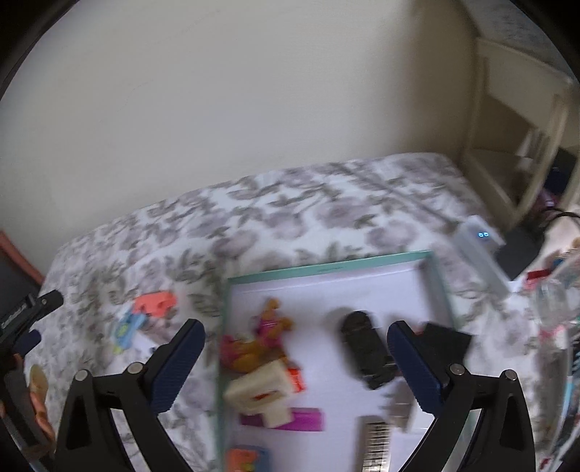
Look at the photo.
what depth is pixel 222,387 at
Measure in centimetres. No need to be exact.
18
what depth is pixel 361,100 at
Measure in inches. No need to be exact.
12
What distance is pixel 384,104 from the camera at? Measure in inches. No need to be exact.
12
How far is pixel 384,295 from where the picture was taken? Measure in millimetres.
221
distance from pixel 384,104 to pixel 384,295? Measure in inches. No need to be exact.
13
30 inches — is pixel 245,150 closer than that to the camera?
yes
